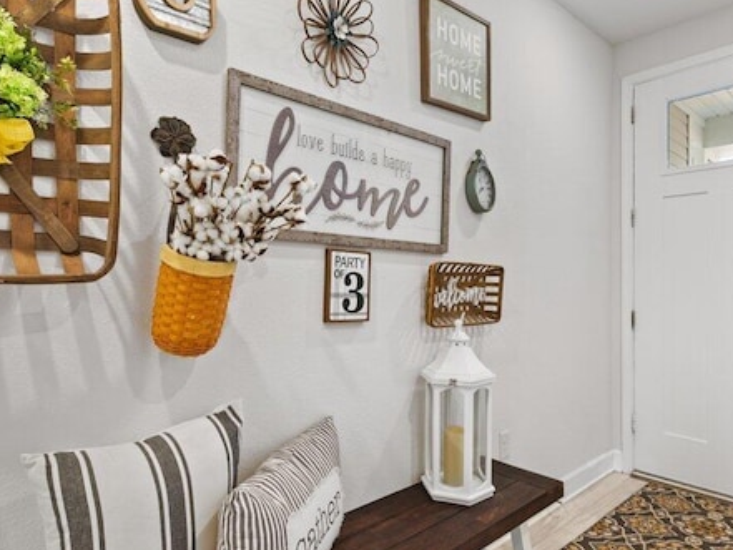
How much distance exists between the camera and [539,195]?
251 centimetres

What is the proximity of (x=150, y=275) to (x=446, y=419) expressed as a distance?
1117 mm

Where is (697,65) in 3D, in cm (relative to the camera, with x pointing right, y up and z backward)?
(185, 117, -282)

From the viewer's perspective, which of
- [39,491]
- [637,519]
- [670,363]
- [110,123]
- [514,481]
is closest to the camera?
[39,491]

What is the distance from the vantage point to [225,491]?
113cm

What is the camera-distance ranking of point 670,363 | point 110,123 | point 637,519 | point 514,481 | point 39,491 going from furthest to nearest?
1. point 670,363
2. point 637,519
3. point 514,481
4. point 110,123
5. point 39,491

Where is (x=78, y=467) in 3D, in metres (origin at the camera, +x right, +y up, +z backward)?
(-0.54, -0.36, -0.94)

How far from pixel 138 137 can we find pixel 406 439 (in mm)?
1320

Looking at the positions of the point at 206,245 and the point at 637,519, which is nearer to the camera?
the point at 206,245

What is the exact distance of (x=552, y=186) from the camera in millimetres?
2600

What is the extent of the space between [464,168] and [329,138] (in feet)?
2.38

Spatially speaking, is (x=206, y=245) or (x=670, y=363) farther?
(x=670, y=363)

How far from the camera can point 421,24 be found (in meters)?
1.89

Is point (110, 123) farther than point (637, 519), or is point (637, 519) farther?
point (637, 519)

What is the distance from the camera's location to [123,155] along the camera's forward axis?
1.18 meters

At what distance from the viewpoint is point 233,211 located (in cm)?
107

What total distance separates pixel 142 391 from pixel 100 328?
0.18 meters

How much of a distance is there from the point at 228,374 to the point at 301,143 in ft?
2.30

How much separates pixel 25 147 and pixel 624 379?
318cm

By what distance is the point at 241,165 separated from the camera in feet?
4.55

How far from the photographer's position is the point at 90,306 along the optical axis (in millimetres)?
1131

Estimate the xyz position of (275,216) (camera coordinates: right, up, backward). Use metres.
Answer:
(-0.20, 0.13, -1.10)

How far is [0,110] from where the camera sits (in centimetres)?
90
